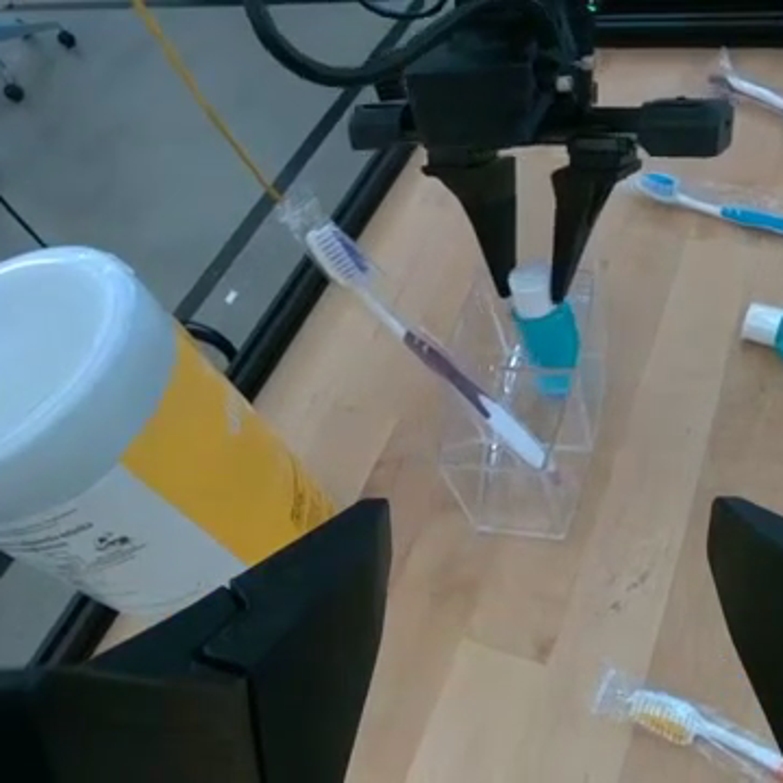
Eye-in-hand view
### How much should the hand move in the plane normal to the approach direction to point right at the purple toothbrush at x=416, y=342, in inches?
1.7 left / 1.5 down

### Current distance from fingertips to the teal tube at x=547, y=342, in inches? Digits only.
11.1

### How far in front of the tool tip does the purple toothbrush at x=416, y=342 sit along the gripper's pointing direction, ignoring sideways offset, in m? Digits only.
0.244

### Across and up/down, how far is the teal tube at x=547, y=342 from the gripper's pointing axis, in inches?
1.0 right / 1.9 down

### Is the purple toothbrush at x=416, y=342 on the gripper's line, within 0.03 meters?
no

